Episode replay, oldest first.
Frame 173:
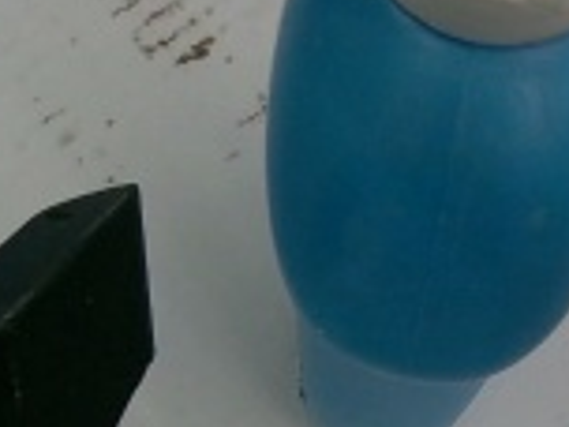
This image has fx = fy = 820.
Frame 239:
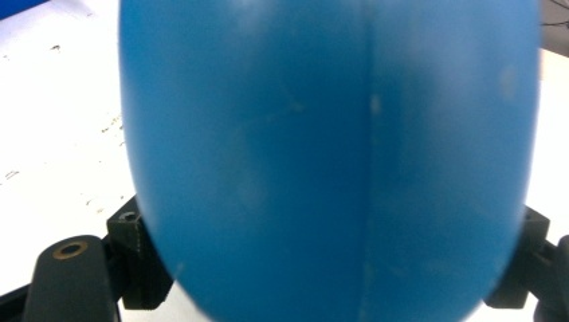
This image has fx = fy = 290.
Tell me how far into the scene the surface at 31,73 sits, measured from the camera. Somewhere near 26.0 cm.
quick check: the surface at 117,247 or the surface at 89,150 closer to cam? Going with the surface at 117,247.
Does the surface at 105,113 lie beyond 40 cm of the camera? no
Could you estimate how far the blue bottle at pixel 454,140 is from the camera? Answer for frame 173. Roughly 9.5 cm.
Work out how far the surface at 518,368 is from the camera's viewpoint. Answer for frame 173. I'd say 24.9 cm.
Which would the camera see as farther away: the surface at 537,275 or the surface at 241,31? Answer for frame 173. That would be the surface at 241,31.
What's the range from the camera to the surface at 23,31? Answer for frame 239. 29.4 cm, roughly.
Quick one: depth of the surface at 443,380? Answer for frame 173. It's roughly 11.3 cm from the lens.
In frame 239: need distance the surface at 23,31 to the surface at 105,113 It's about 16.1 cm.
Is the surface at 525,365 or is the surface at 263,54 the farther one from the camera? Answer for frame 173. It would be the surface at 263,54.
